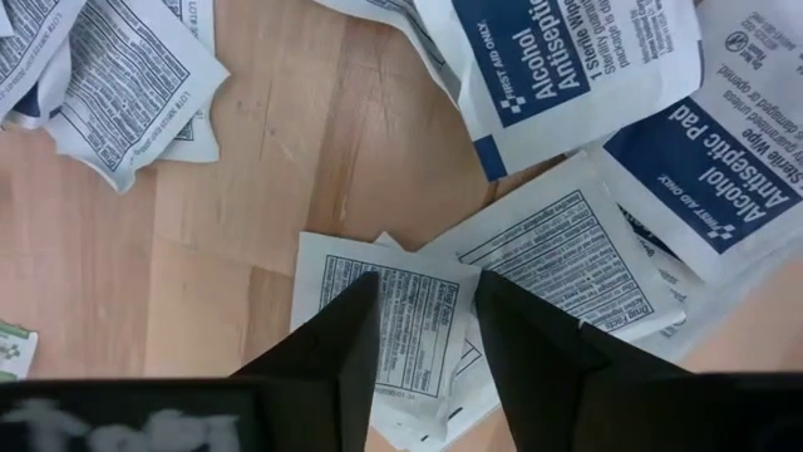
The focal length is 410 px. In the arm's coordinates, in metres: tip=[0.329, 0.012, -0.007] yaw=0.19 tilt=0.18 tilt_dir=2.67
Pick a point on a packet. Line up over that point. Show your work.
Packet: at (700, 167)
Where the gripper would land: (437, 293)
Error right in the image: about 0.059 m
Error up in the image: about 0.035 m
Image right, in the arm's axes = (cos(yaw), sin(yaw)) = (cos(0.19), sin(0.19)) = (0.982, 0.189)
Image up, in the arm's axes = (-sin(yaw), cos(yaw)) = (-0.189, 0.982)
Move = error right * image right + error up * image up = 0.059 * (0.982, 0.189) + 0.035 * (-0.189, 0.982) = (0.051, 0.046) m
Goal = tip + move = (0.329, 0.012) + (0.051, 0.046) = (0.380, 0.058) m
Length of the move = sqrt(0.051^2 + 0.046^2) = 0.069 m
Lined up before the move (within 0.02 m)? 0.069 >= 0.02, so no
